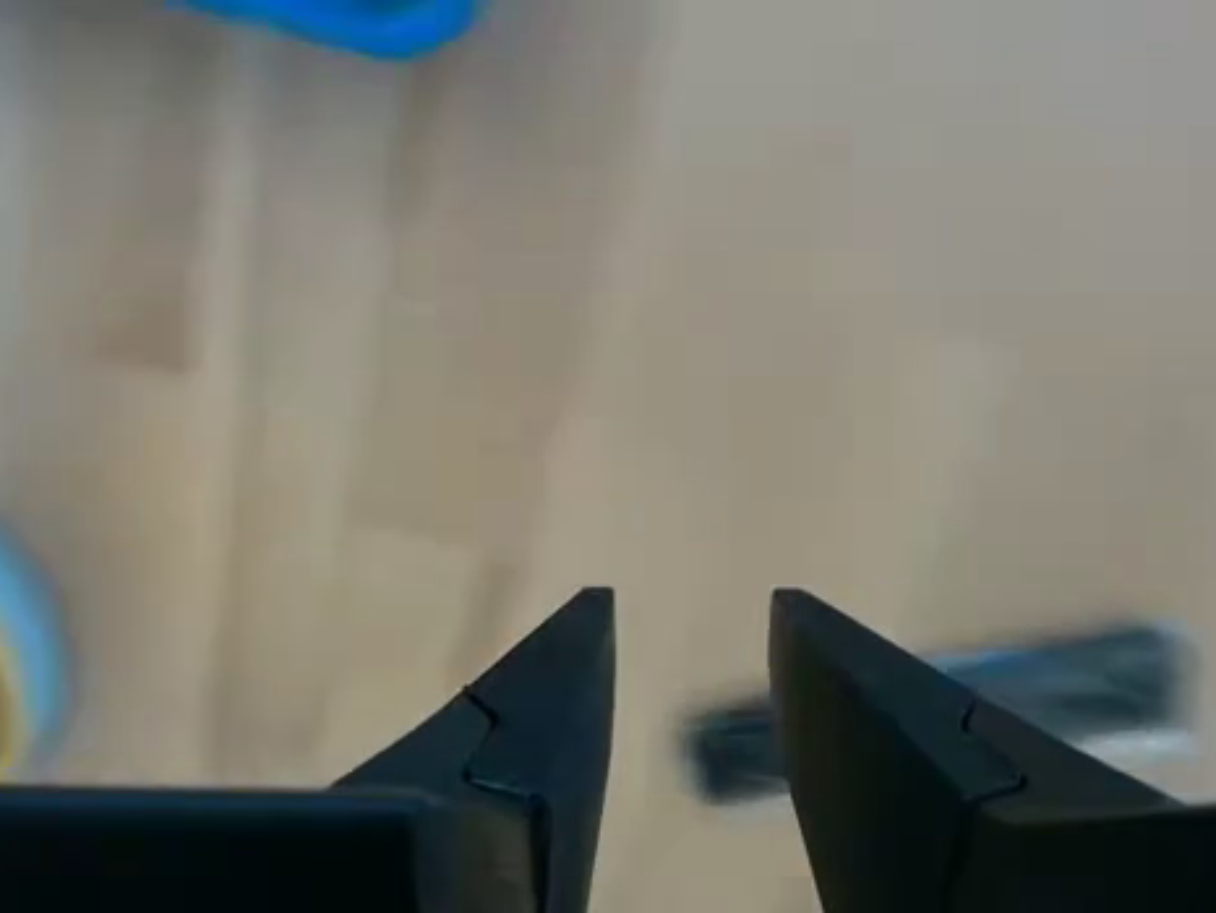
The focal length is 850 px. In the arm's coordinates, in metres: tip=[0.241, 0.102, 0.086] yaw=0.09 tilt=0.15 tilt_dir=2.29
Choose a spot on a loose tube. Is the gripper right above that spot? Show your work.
Loose tube: at (1099, 684)
Spot straight below the gripper: (689, 465)
Offset right in the image ≈ 0.102 m
Offset up in the image ≈ -0.055 m
Image right, in the arm's axes = (cos(yaw), sin(yaw)) = (cos(0.09), sin(0.09)) = (0.996, 0.090)
Image up, in the arm's axes = (-sin(yaw), cos(yaw)) = (-0.090, 0.996)
Move = offset right × image right + offset up × image up = 0.102 × (0.996, 0.090) + (-0.055) × (-0.090, 0.996) = (0.107, -0.046) m
New position = tip + move = (0.241, 0.102) + (0.107, -0.046) = (0.348, 0.056) m
Length of the move = √(0.107² + (-0.046)²) = 0.116 m
Lined up (within 0.02 m)? 0.116 ≥ 0.02, so no
